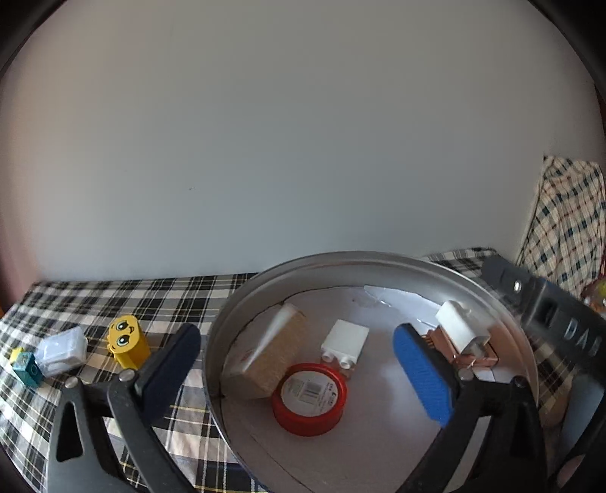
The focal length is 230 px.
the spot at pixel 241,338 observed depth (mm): 199
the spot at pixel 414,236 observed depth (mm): 374
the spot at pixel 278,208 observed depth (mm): 324
